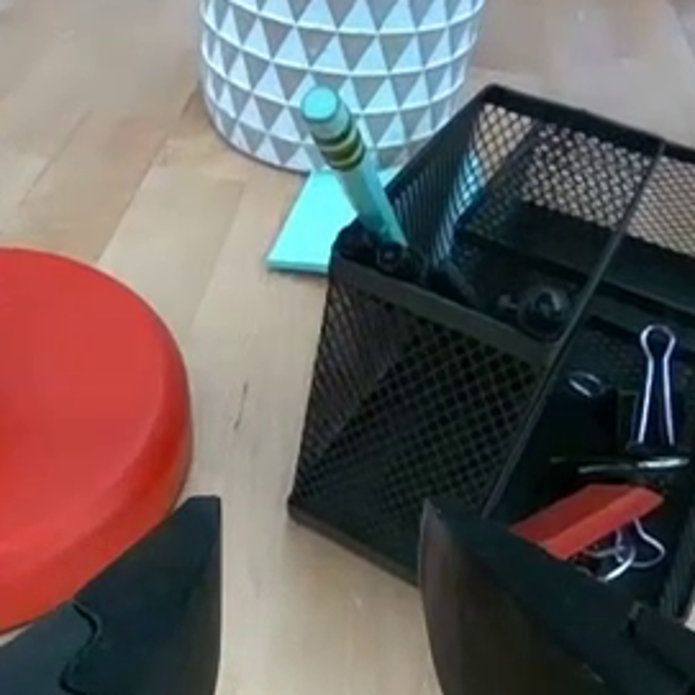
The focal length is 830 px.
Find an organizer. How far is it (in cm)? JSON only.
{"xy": [557, 203], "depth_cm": 25.9}
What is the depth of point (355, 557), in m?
0.24
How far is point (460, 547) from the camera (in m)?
0.09
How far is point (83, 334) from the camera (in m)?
0.27
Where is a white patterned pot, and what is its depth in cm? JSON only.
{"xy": [339, 1], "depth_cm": 33.8}
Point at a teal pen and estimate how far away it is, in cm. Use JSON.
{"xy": [334, 129], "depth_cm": 14.6}
